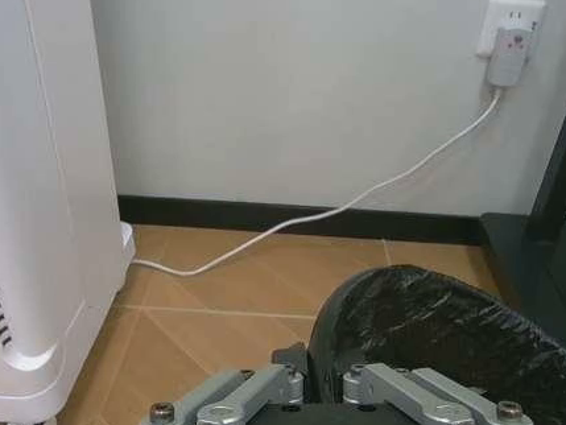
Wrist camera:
### Estimate depth: point (95, 115). Answer in a sentence.
From where the picture was taken, point (95, 115) is about 24.7 in away.

### Need depth of point (374, 66) from the camera. Answer in a sentence.
The depth of point (374, 66) is 32.9 in.

### What distance separates point (541, 48) from the camera? Answer in a sentence.
The z-distance from the camera to point (541, 48) is 31.9 in.

### Is point (422, 251) set back farther from the camera than point (122, 384)?
Yep

### distance from camera to point (491, 243)? Answer in a sentence.
Point (491, 243) is at a depth of 33.2 in.

### How much distance separates the camera from point (108, 21)? Answer in a sentence.
Looking through the camera, point (108, 21) is about 32.4 in away.

